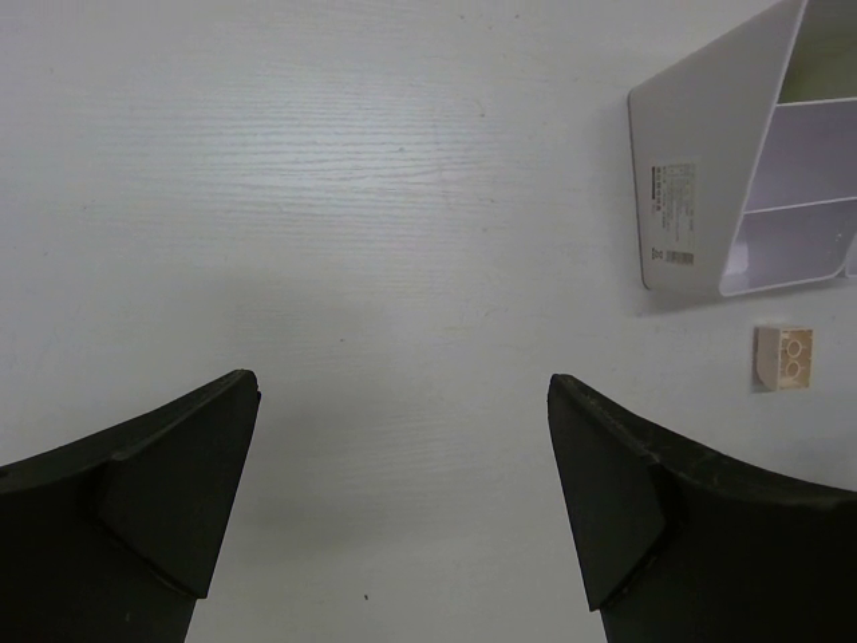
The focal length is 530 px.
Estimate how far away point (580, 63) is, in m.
0.349
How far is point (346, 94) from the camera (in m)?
0.316
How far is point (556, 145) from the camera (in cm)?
35.1
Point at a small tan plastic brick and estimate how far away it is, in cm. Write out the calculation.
Pixel: (784, 347)
Edges: (784, 327), (784, 389)
Apparent size = 389 - 327 = 62 px
Real size ≈ 4.7 cm
Distance = focal length × real size / apparent size = 530 × 4.7 / 62 = 40.2 cm
